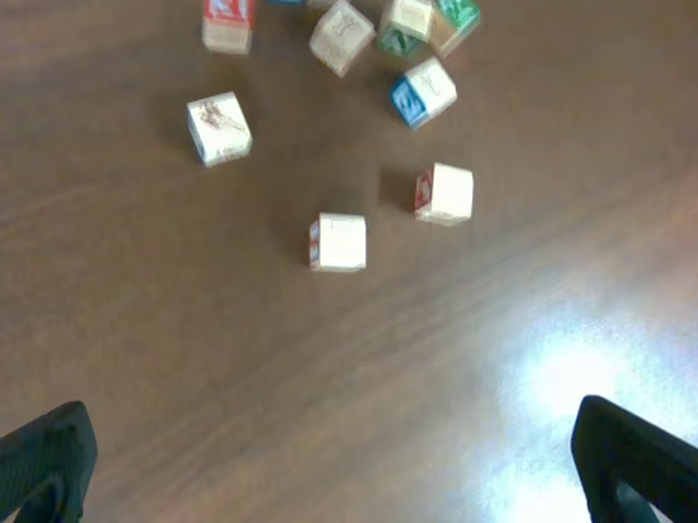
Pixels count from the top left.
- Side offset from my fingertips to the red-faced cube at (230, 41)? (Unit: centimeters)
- Left 7.2 centimeters
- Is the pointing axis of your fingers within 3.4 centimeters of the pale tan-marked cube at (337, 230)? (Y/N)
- N
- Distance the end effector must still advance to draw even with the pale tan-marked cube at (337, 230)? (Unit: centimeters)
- 21.5 centimeters
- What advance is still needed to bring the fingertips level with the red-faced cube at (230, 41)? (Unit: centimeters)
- 29.2 centimeters
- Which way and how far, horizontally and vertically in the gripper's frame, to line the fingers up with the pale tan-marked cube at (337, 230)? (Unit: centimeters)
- Right 0.1 centimeters / down 5.2 centimeters
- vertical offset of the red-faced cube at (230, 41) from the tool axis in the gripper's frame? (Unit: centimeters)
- Up 5.6 centimeters
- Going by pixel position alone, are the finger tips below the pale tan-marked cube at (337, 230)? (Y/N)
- Y
